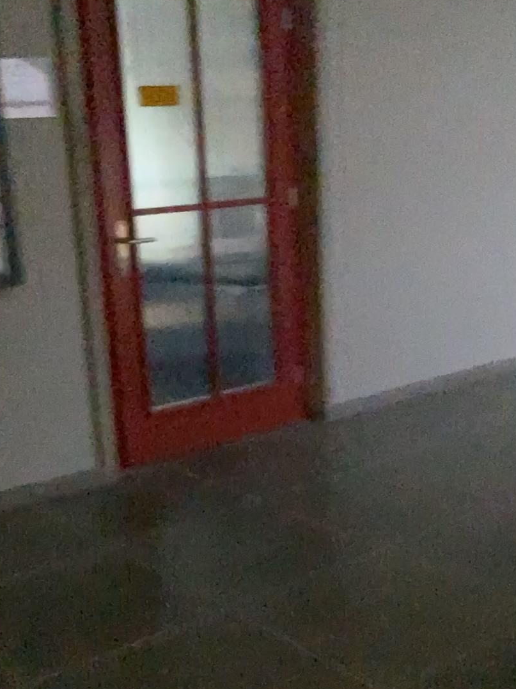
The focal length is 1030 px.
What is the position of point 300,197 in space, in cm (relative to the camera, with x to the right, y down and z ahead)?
(20, -71, 502)

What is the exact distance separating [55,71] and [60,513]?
1.71m

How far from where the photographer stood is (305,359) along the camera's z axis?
501cm

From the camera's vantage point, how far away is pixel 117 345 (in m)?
4.43

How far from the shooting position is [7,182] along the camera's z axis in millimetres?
4023

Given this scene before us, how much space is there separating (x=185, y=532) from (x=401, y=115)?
242 cm

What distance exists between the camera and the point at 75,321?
427 centimetres

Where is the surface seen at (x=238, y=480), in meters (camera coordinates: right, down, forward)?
(-0.08, 0.57, 4.28)

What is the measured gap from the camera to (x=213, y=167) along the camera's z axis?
4.74 meters

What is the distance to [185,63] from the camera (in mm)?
4547

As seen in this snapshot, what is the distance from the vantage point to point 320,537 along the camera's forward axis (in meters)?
3.64

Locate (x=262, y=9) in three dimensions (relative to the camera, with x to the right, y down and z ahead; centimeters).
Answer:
(2, -152, 481)

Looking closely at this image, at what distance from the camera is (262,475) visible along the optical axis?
14.2 ft

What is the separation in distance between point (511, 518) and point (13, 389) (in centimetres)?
201

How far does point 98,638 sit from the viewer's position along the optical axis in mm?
2954
